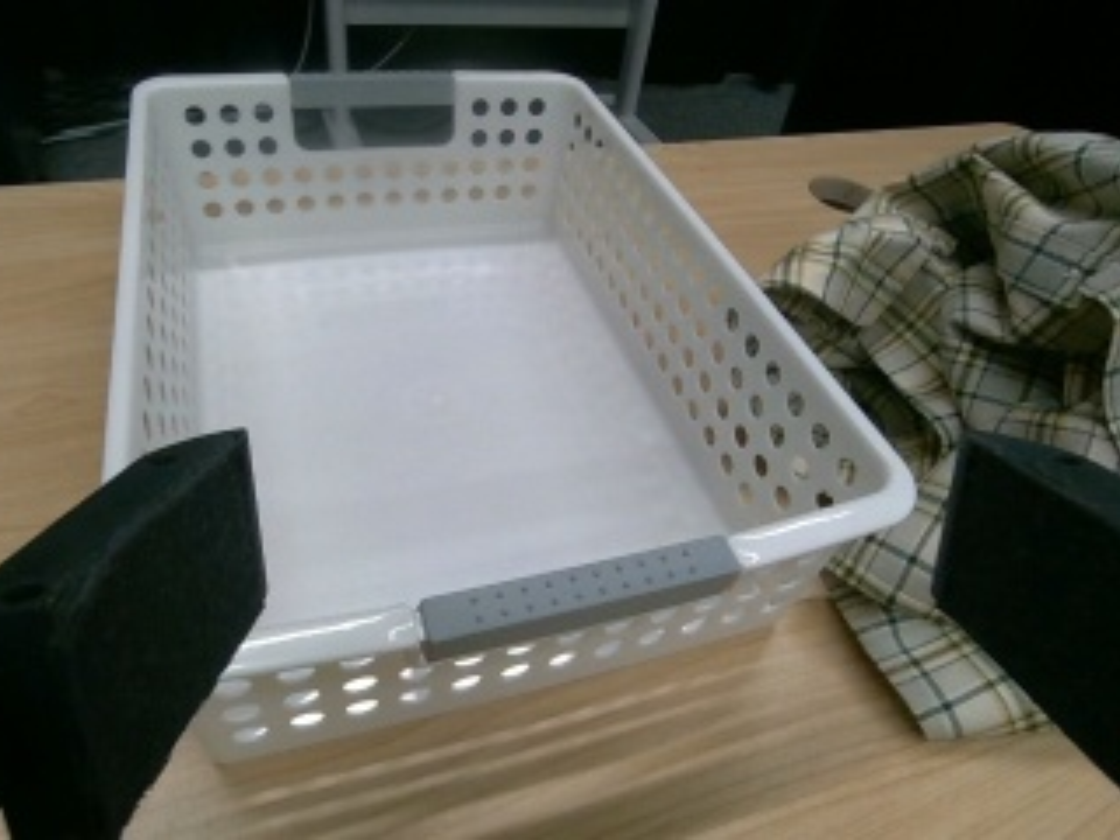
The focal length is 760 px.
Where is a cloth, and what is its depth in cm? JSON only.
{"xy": [1013, 306], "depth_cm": 27.1}
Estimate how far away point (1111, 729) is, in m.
0.070
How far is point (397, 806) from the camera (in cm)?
21.7
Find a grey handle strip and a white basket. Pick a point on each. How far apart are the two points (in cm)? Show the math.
Grey handle strip: at (477, 621), depth ≈ 16.7 cm
White basket: at (523, 390), depth ≈ 34.1 cm
Gap across the image ≈ 5.9 cm
Depth gap = 34.1 - 16.7 = 17.4 cm
Straight-line distance = √(gap across the image² + depth gap²) = √(5.9² + 17.4²) = 18.4 cm
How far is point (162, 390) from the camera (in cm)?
24.6
